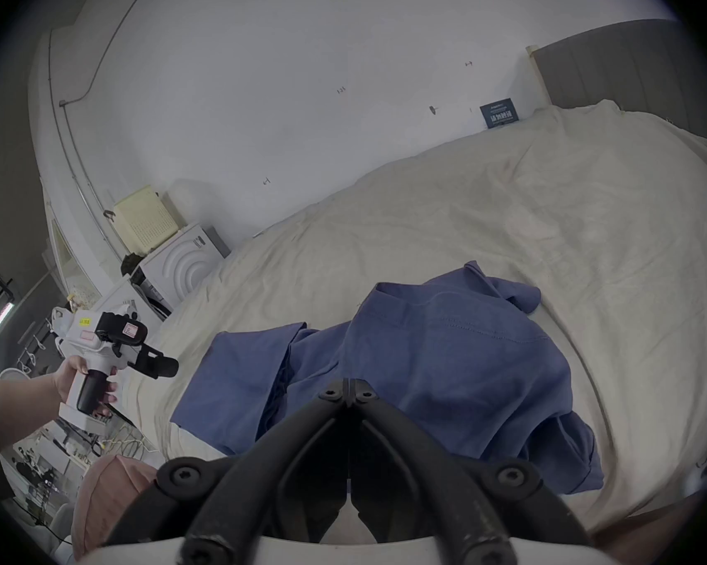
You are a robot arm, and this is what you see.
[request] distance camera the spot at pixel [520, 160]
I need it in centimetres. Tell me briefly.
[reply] It's 34.6 cm away.
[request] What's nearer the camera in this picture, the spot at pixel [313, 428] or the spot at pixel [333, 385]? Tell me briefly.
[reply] The spot at pixel [313, 428] is in front.
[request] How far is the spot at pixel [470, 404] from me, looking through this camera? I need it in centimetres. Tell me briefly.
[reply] The depth is 10.9 cm.
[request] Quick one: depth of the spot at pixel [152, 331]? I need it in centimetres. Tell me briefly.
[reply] Approximately 92.9 cm.
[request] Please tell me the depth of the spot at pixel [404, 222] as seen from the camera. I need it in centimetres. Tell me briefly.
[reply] Depth: 39.7 cm.
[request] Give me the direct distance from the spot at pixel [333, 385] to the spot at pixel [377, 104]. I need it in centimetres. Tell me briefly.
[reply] Just about 119.1 cm.
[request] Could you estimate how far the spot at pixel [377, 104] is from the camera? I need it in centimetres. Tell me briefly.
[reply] Estimated at 89.5 cm.
